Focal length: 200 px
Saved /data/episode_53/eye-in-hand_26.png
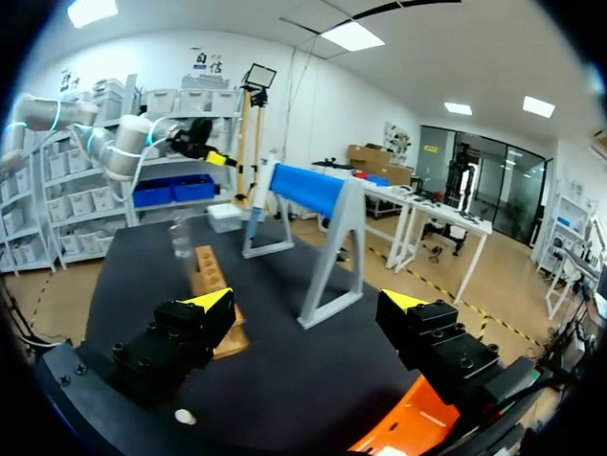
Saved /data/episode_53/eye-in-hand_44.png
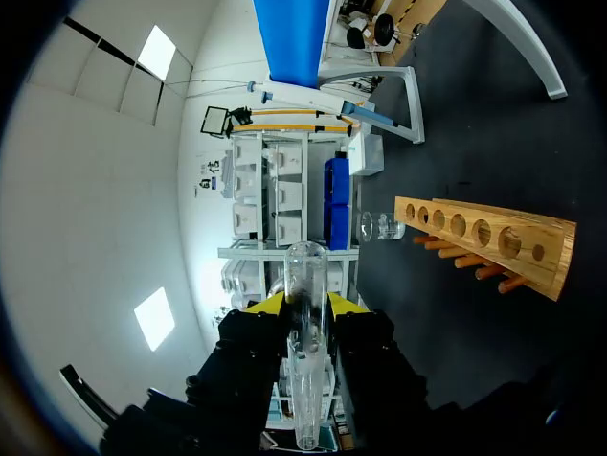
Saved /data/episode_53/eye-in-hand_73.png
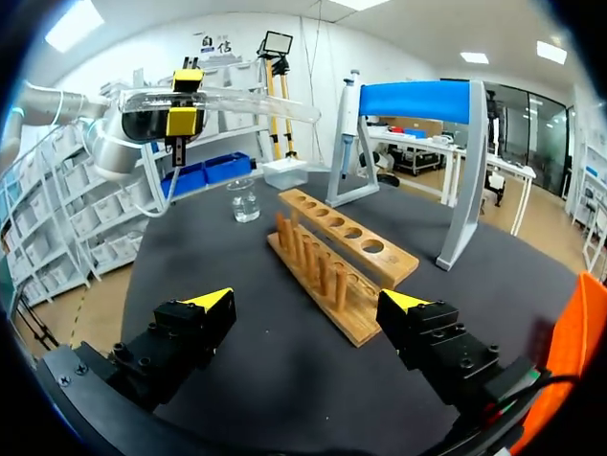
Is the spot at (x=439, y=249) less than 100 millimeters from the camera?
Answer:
No
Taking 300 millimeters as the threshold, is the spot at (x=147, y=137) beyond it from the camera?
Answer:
No
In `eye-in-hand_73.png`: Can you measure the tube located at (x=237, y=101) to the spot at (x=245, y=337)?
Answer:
The distance is about 240 millimeters.
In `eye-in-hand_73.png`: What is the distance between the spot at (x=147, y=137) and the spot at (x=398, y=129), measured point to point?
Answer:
Roughly 2270 millimeters in a straight line.
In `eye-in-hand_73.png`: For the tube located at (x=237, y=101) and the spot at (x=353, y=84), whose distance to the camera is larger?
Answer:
The spot at (x=353, y=84) is further away.
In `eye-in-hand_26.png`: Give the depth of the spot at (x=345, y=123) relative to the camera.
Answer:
Somewhere near 3118 millimeters.
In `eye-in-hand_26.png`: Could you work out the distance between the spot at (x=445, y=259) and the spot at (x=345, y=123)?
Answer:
Best guess: 2691 millimeters.
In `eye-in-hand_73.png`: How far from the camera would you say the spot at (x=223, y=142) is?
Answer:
2028 millimeters or so.
